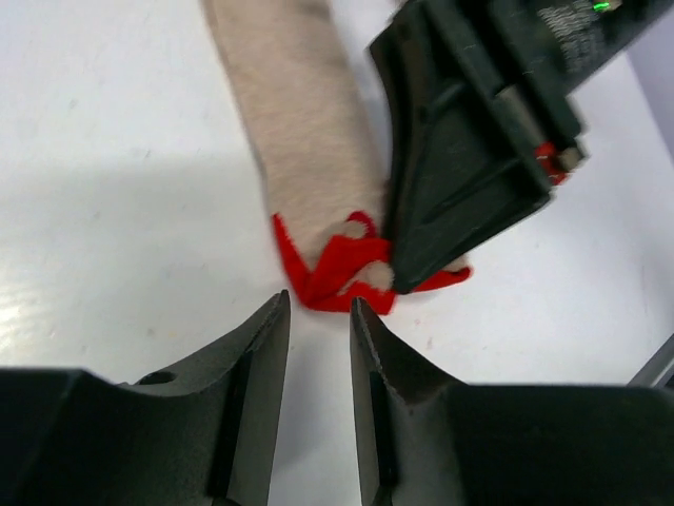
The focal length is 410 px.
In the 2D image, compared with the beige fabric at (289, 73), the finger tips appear lower.
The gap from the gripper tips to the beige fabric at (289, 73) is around 0.142m.
